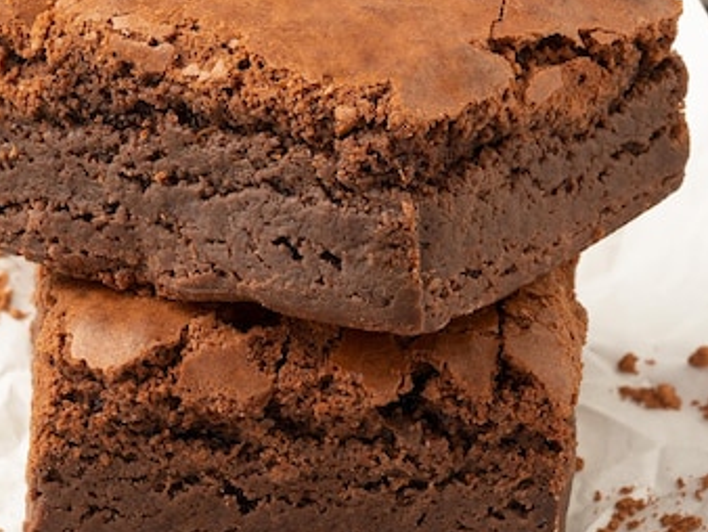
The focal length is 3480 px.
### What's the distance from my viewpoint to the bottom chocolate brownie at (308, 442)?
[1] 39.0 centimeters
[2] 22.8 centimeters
[1] 39.0 centimeters

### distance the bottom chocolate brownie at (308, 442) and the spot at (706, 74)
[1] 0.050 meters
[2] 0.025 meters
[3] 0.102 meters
[3] 0.102 meters

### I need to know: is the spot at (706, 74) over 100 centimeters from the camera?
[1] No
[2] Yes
[1] No

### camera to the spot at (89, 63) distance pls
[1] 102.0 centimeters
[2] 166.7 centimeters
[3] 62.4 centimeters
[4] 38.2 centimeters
[4] 38.2 centimeters

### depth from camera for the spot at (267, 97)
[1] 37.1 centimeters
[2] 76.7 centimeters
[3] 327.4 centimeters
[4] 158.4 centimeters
[1] 37.1 centimeters

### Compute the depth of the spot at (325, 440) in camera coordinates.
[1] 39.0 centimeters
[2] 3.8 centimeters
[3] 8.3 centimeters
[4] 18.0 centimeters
[1] 39.0 centimeters

